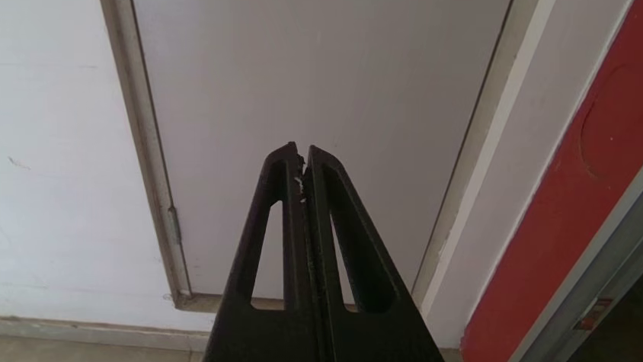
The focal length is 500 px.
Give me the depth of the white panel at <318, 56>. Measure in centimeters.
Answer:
72.3 cm.
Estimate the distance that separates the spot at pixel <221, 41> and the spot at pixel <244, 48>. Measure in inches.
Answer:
1.3 in.
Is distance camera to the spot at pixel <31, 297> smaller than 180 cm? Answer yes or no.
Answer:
Yes.
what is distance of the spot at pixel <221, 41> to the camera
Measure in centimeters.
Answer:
70.5 cm.
